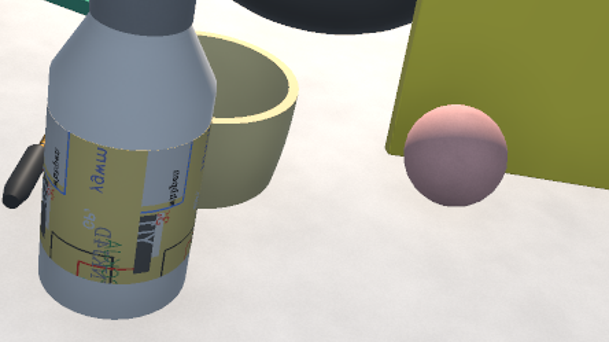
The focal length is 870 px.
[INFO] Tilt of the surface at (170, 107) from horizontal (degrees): 61
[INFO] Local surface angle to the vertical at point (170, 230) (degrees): 0
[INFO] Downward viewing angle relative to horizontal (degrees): 32
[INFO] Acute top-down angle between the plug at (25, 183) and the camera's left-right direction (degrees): 88
